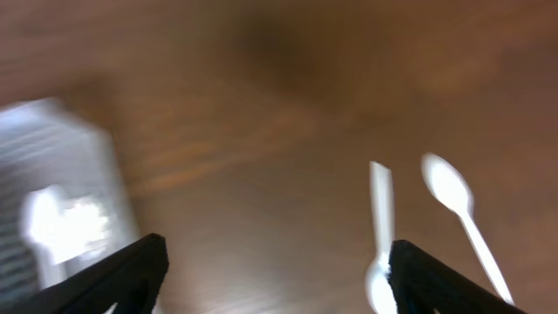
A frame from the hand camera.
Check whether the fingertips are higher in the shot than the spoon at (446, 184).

No.

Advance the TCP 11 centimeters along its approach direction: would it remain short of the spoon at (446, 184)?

Yes.

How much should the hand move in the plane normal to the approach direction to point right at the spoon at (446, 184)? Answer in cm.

Right: 19.3 centimeters, then down: 9.2 centimeters.

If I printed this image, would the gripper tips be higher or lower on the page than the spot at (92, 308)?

Higher.

